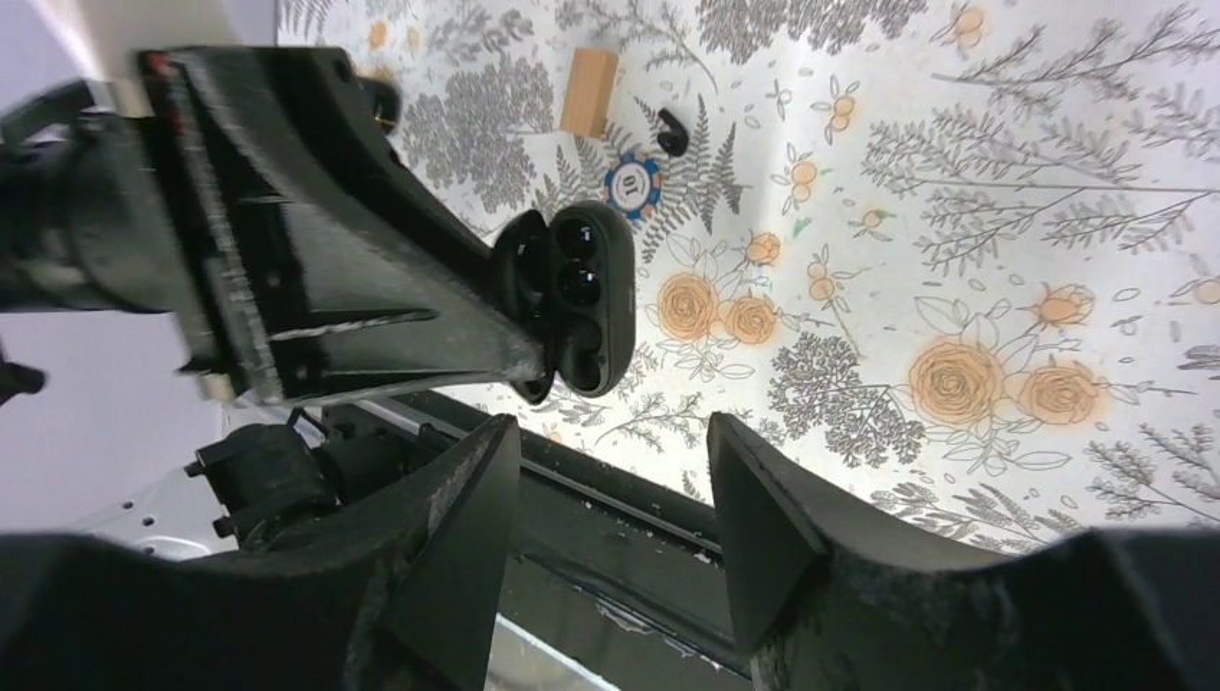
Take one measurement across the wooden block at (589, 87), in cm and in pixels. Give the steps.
Physical span ≈ 5.1 cm
Endpoints: (580, 135), (597, 49)
Span in the image = √((597 − 580)² + (135 − 49)²) = 88 px
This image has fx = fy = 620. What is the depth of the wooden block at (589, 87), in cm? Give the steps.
Distance = focal length × physical span / span in the image = 620 × 5.1 / 88 = 35.9 cm
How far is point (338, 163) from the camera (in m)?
0.20
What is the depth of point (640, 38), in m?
0.37
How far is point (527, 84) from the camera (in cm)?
41.9
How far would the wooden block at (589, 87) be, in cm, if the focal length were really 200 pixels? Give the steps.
Distance = focal length × physical span / span in the image = 200 × 5.1 / 88 = 11.6 cm
